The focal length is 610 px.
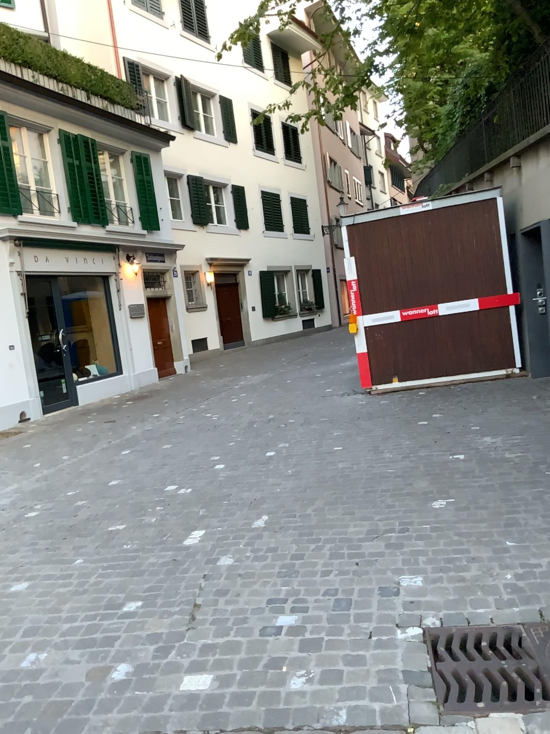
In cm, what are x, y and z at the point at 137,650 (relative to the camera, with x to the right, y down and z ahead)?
(-58, 124, 259)

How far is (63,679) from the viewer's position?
2.46 meters

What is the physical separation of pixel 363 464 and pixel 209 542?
1677mm

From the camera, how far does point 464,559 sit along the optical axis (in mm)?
3012

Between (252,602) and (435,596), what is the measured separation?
2.75ft

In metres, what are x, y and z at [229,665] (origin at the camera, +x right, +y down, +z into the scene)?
(-0.17, 1.20, 2.39)

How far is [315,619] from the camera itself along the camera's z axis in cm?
264

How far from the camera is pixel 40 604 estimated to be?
3143 mm

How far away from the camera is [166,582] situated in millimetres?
3215

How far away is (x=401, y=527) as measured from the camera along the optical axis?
3510mm

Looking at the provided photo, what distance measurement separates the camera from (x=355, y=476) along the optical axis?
466cm

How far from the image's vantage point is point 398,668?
88.4 inches

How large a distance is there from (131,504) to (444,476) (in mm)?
2346

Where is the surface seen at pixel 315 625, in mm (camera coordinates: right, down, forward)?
(176, 1129, 2592)

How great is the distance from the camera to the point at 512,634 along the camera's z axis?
240 centimetres
